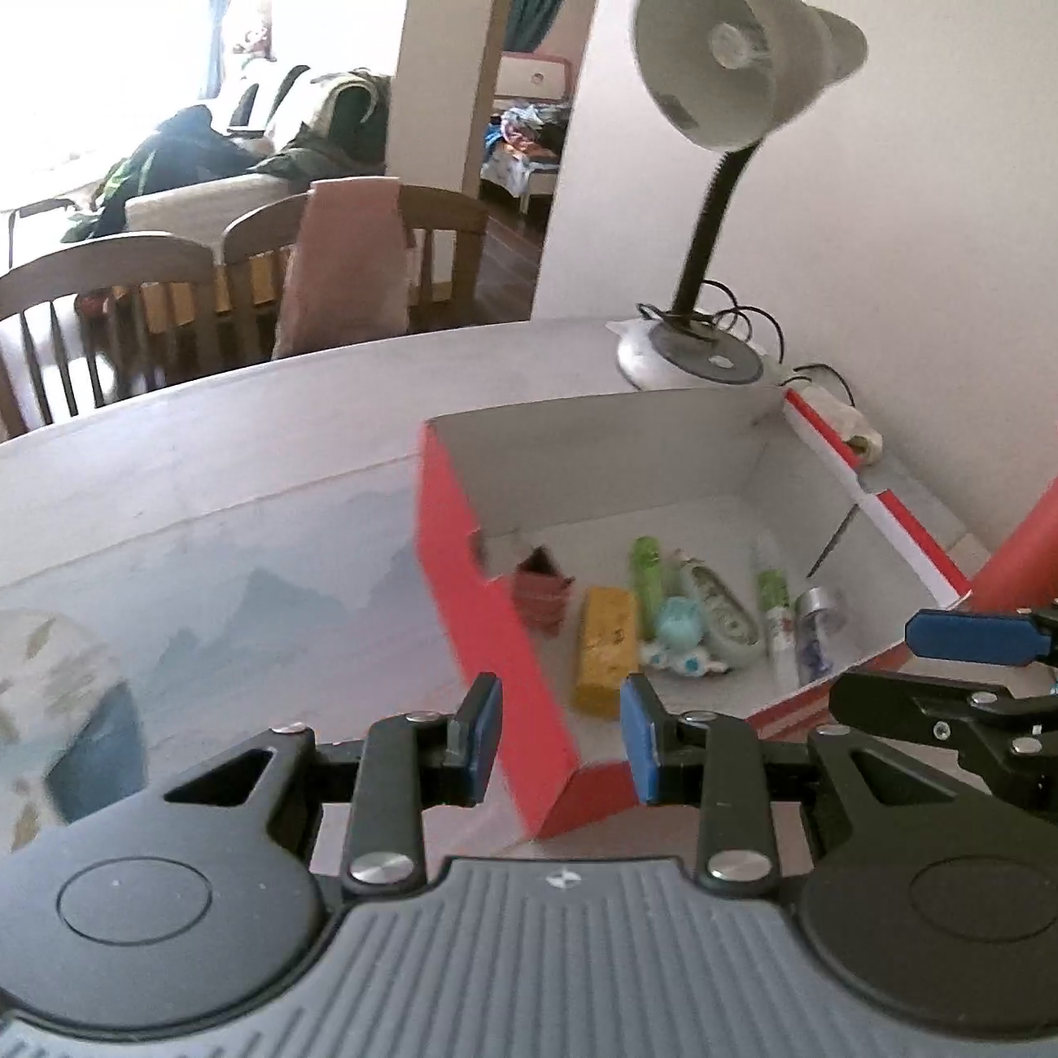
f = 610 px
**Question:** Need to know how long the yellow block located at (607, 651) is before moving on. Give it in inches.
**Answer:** 3.1

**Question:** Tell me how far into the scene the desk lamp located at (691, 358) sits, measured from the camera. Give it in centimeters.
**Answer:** 58.5

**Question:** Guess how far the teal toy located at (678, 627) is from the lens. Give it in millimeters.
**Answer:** 345

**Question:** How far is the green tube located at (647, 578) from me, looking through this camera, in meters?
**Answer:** 0.392

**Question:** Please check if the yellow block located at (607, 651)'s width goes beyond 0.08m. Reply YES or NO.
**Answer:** NO

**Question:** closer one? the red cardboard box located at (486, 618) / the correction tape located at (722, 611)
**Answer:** red cardboard box

